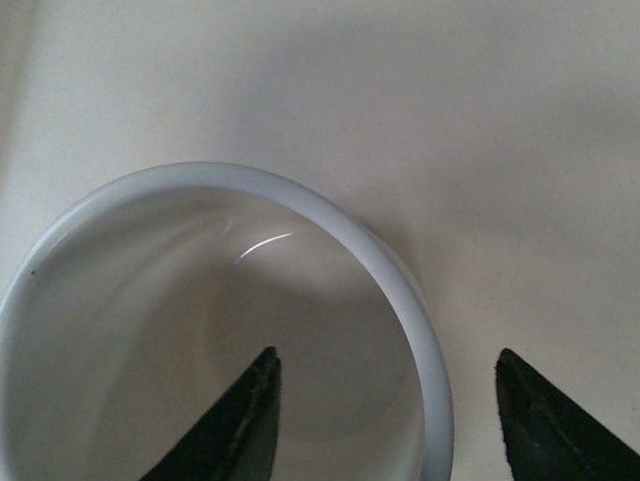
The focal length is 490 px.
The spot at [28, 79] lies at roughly 20 centimeters from the camera.
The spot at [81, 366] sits 12 centimeters from the camera.
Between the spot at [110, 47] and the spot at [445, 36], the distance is 13 centimeters.
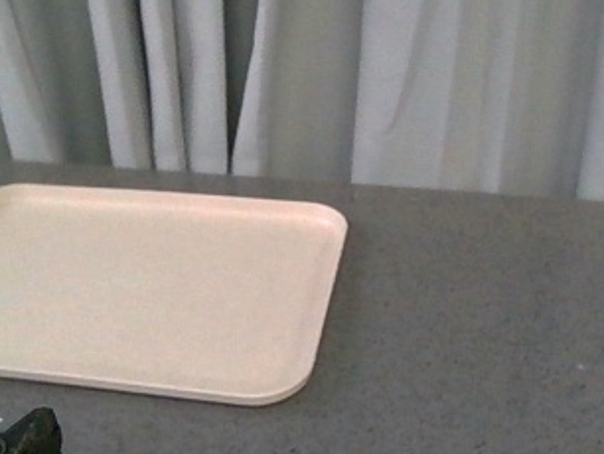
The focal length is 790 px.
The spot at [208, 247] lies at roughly 60 centimeters from the camera.
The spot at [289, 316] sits 52 centimeters from the camera.
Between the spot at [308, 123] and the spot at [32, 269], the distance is 26 centimeters.
